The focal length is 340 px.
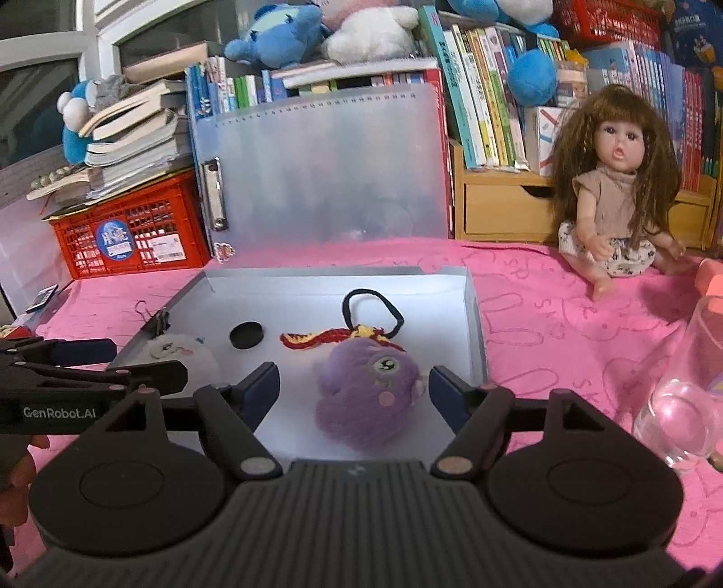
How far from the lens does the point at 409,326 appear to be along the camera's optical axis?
0.290 m

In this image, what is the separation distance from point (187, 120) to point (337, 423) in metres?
0.440

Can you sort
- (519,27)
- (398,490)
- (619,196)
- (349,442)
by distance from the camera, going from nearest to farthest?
(398,490) < (349,442) < (619,196) < (519,27)

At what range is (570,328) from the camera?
26.4 cm

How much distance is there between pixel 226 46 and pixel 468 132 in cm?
39.7

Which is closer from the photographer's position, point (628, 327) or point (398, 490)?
point (398, 490)

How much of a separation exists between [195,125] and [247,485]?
1.572ft

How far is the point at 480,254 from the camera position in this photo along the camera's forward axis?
1.301 feet

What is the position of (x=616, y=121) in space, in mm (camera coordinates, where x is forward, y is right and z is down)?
(262, 295, -190)

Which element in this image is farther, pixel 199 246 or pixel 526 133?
pixel 199 246

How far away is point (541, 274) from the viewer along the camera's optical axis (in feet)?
1.121

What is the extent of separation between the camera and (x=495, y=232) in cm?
42.4

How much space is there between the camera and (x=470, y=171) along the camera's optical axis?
42.2cm

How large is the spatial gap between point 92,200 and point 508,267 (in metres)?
0.637

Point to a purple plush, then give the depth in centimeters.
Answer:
(368, 391), 19.0 centimeters

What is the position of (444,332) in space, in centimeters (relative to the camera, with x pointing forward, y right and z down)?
(27.8, 7.3, 3.7)

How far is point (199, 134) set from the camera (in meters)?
0.389

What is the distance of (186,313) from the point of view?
336mm
